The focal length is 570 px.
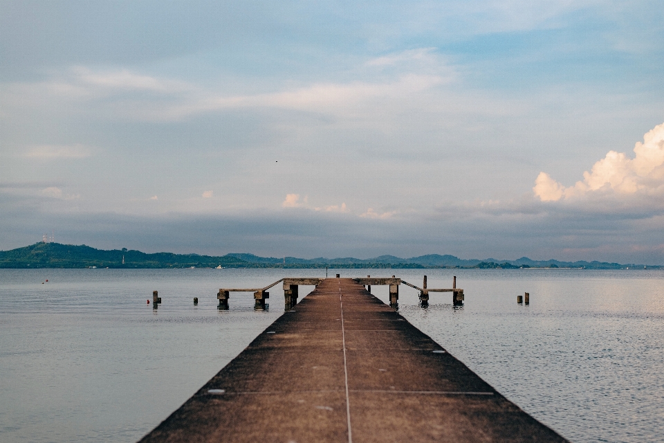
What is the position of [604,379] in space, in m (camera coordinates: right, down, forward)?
(9.83, 5.69, 20.45)

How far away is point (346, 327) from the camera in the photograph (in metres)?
19.0

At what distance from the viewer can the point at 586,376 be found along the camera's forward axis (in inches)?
819

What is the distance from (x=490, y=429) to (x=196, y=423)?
4.28 meters

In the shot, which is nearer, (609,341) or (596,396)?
(596,396)

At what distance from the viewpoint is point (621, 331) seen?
119 feet

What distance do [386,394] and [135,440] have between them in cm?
744

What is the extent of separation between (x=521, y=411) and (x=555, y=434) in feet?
3.69

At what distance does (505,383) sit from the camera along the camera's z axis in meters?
19.4

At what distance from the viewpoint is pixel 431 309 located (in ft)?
171

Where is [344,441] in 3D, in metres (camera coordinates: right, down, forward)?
(0.16, 2.91, 7.52)

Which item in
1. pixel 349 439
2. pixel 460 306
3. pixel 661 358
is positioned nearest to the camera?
pixel 349 439

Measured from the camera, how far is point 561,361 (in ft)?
78.7

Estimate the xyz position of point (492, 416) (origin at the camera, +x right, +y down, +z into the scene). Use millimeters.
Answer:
(2505, 3033, 8844)

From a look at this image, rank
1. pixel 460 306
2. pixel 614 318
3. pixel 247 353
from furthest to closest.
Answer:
pixel 460 306 > pixel 614 318 > pixel 247 353

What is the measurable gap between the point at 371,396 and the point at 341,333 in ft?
25.9

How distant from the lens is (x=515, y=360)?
24.1 metres

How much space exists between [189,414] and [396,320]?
525 inches

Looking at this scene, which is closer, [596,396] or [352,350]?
[352,350]

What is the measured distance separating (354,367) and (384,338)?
178 inches

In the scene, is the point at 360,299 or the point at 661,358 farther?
the point at 360,299

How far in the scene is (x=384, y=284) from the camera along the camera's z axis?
48469 mm

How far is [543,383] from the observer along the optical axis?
64.0ft
